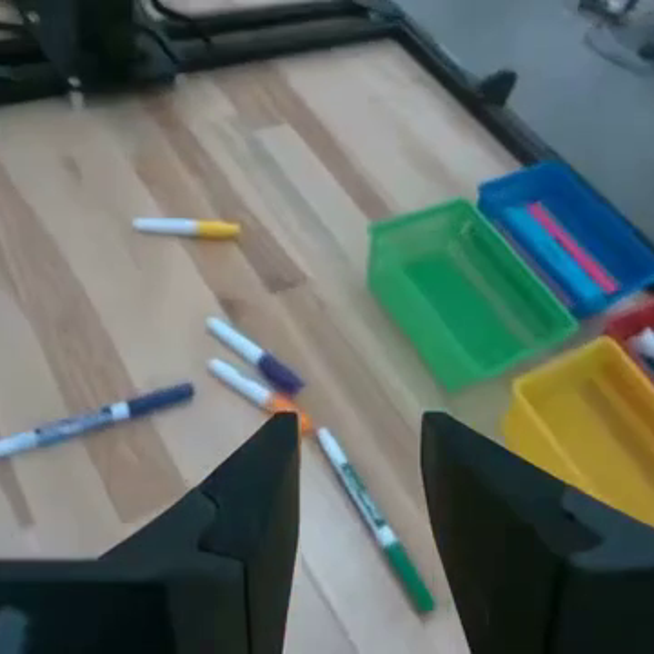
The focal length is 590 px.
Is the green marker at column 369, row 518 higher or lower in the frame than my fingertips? Lower.
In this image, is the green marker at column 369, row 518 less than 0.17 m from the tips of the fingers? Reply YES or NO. NO.
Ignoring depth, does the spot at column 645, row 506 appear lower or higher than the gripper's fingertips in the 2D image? Lower.
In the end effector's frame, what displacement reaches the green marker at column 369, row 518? 0.034 m to the right, then 0.200 m down, then 0.227 m forward.
